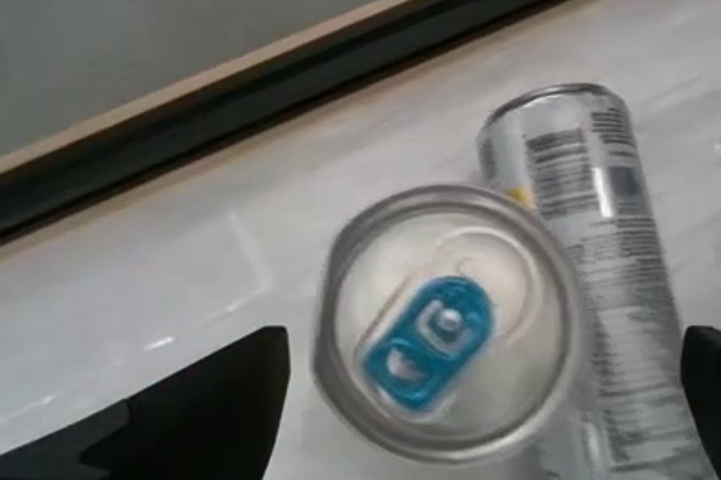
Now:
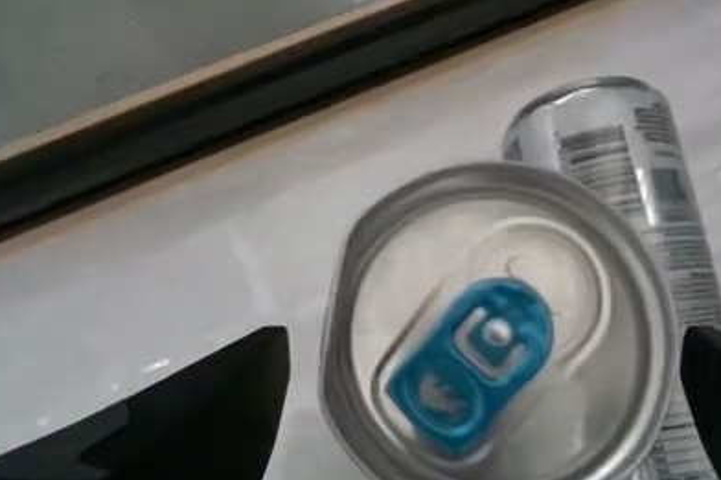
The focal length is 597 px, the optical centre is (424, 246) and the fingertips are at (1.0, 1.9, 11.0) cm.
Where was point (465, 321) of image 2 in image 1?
[424, 311]
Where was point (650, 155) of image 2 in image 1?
[606, 155]
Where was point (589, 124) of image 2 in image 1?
[552, 127]
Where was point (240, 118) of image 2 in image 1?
[238, 120]
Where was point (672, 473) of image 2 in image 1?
[619, 431]
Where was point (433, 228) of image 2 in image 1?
[400, 237]
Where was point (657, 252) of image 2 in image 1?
[610, 242]
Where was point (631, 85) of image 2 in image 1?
[590, 91]
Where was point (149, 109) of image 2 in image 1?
[152, 115]
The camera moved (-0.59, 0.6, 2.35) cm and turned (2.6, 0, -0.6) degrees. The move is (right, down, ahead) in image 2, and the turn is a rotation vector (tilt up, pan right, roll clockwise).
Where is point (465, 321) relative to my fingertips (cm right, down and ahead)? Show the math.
Match in image 1: (424, 311)
Lens distortion: small
Without the rotation = (424, 311) rotated by (-2.6, 0, 0.6) degrees = (423, 339)
Disparity in x = 423 - 465 = -42 px
Pixels from centre = 423 - 424 = -1 px
Depth = (focal length * move right - pixels from centre * move ahead) / disparity = (597 * (-0.59) - (-1) * 2.35) / (-42) = (-352.23 - (-2.35)) / (-42) = -349.88 / (-42) = 8.3 cm
Right of the camera = (x - centre x) * depth / focal length = (465 - 424) * 8.3 / 597 = 0.6 cm
Down from the camera = (y - centre y) * depth / focal length = (321 - 246) * 8.3 / 597 = 1.0 cm
From the fingertips = (right, down, depth) - fingertips = (0.6, 1.0, 8.3) - (1.0, 1.9, 11.0) = (-0.4, -0.9, -2.7) cm
If I closed now, would that point be between the fingertips? maybe
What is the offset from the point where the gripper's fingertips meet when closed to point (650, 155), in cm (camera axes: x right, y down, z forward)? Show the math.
Match in image 1: (606, 155)
Lens distortion: small
Without the rotation = (606, 155) rotated by (-2.6, 0, 0.6) degrees = (606, 184)
Disparity in x = 606 - 650 = -44 px
Pixels from centre = 606 - 424 = 182 px
Depth = (focal length * move right - pixels from centre * move ahead) / disparity = (597 * (-0.59) - 182 * 2.35) / (-44) = (-352.23 - 427.7) / (-44) = -779.93 / (-44) = 17.7 cm
Right of the camera = (x - centre x) * depth / focal length = (650 - 424) * 17.7 / 597 = 6.7 cm
Down from the camera = (y - centre y) * depth / focal length = (155 - 246) * 17.7 / 597 = -2.7 cm
From the fingertips = (right, down, depth) - fingertips = (6.7, -2.7, 17.7) - (1.0, 1.9, 11.0) = (5.7, -4.6, 6.7) cm
If I closed now, would that point be between the fingertips? no
